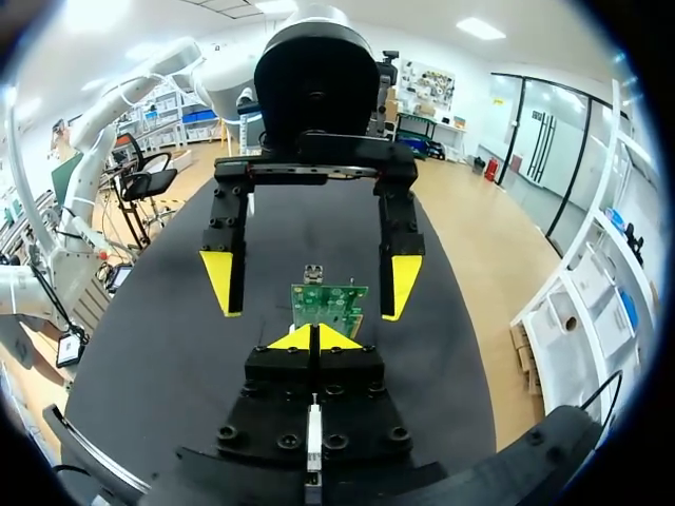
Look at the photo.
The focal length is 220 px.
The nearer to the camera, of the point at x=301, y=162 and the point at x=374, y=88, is the point at x=374, y=88.
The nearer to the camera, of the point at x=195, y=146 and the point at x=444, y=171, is the point at x=444, y=171.
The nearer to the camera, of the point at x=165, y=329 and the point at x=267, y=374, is the point at x=267, y=374.
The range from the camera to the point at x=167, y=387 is 20.3 centimetres.
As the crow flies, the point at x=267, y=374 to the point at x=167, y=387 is 28.1 centimetres.
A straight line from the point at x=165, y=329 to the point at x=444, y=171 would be 377.5 centimetres long.
